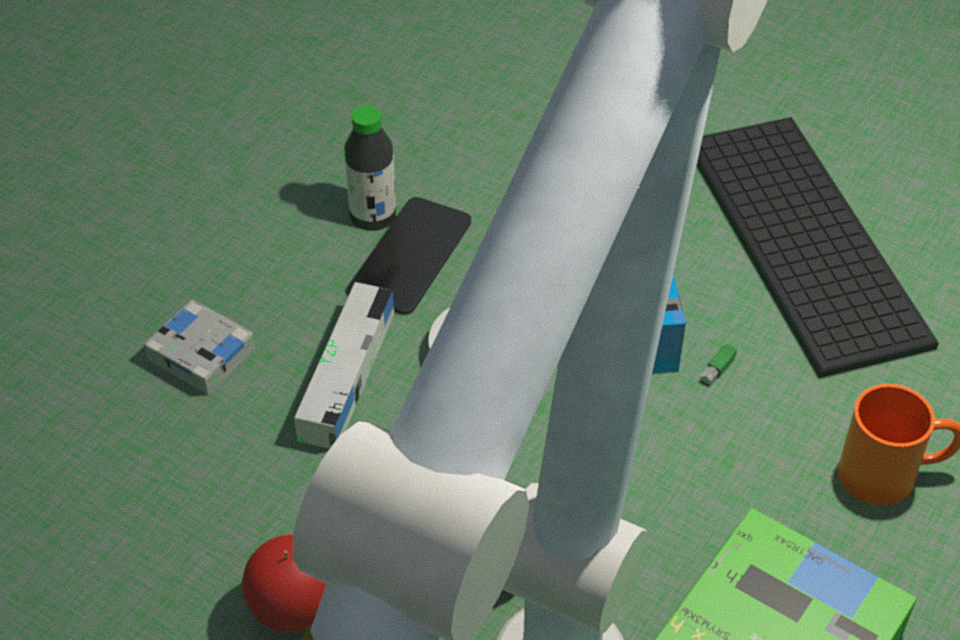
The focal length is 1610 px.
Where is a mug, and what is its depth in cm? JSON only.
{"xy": [885, 462], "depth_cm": 145.9}
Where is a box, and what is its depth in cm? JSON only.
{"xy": [199, 346], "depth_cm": 160.0}
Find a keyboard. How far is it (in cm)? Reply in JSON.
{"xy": [811, 249], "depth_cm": 170.3}
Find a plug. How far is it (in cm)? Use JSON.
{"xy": [719, 363], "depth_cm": 160.2}
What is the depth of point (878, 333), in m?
1.62
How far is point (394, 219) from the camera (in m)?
1.75
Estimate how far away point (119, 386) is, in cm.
160.0
